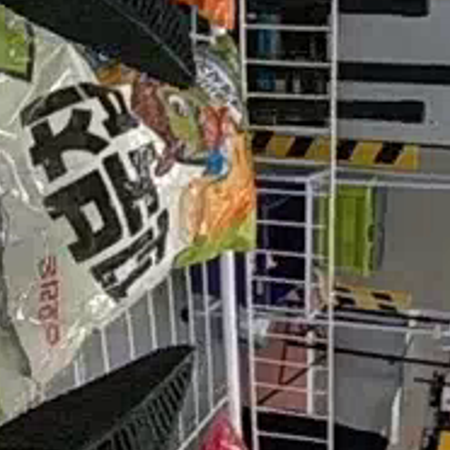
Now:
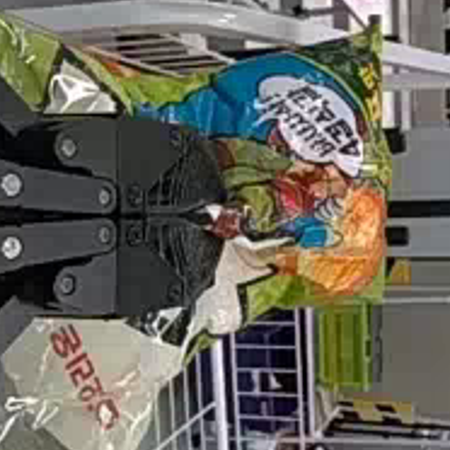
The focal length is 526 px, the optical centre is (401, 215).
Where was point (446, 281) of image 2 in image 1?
out of view
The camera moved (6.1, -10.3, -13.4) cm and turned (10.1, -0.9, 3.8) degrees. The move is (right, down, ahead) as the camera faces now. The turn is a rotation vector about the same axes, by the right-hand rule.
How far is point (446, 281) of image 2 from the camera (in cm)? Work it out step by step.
Same point in image 1: out of view, so can't triangulate
Depth ≈ 224.8 cm
